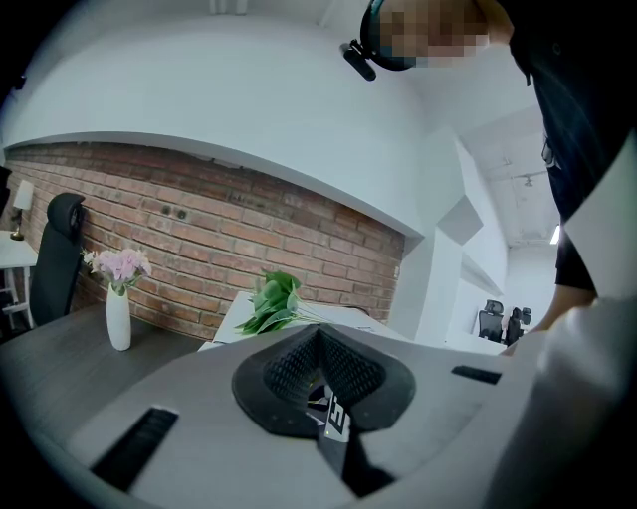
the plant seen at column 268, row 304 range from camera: 8.3 in.
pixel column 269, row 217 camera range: 21.3 in.
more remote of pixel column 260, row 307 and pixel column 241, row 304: Pixel column 241, row 304.
